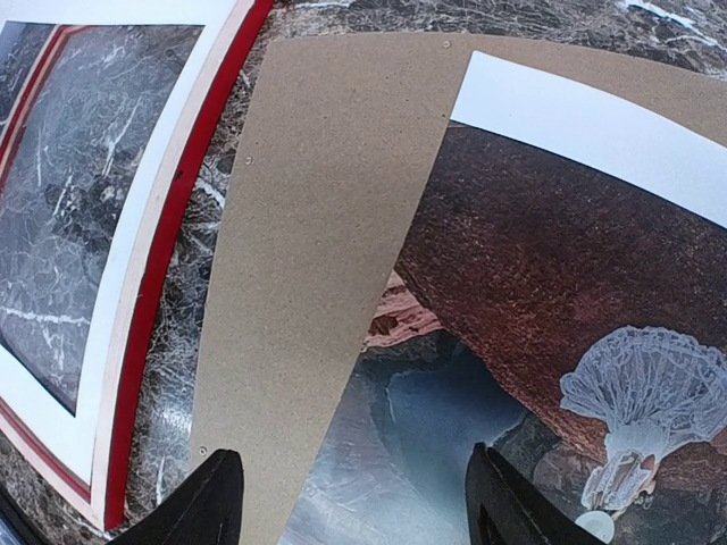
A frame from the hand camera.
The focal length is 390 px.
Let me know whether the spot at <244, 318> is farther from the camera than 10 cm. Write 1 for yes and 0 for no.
1

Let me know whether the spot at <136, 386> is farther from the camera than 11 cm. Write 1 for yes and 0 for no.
1

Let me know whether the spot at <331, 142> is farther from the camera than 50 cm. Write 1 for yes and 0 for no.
0

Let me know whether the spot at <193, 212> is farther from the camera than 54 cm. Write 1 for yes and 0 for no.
0

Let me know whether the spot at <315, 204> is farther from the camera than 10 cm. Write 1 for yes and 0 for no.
1

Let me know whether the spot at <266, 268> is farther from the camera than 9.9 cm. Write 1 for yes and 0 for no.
1

